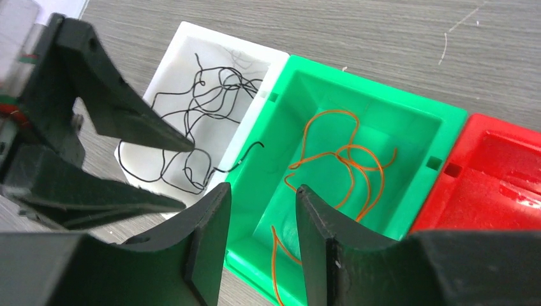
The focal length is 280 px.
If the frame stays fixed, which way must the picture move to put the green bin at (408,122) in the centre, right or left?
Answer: left
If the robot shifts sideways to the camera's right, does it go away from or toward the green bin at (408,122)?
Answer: toward
